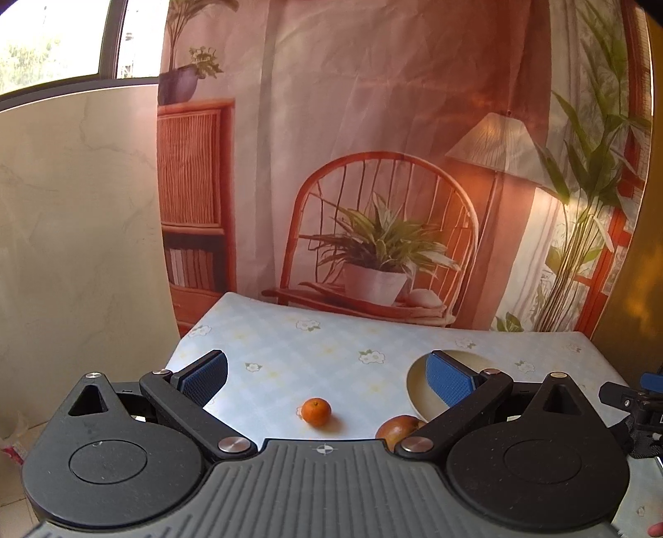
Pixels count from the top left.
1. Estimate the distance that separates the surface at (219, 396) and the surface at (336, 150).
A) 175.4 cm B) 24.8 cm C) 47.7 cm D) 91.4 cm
C
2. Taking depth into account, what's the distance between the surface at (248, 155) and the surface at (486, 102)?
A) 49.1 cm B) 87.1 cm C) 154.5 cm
A
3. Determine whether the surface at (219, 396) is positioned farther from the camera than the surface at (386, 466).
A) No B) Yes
B
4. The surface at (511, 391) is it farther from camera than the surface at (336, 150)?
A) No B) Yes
A
